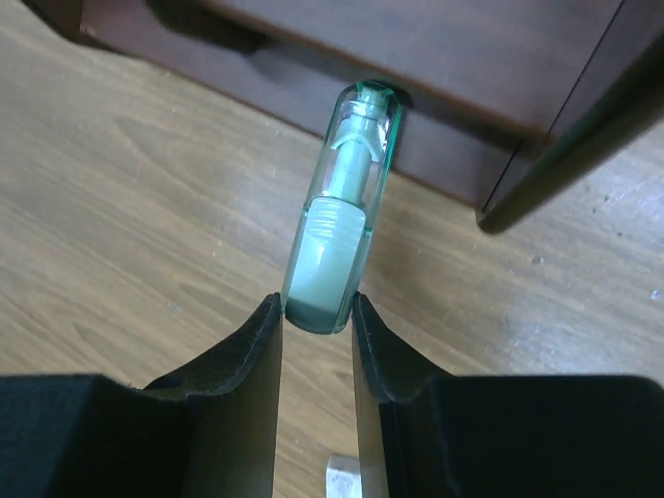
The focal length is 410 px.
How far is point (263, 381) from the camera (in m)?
0.092
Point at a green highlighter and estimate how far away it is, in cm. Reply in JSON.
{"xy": [342, 204], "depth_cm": 12.8}
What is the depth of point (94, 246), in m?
0.241
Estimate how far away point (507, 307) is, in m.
0.179
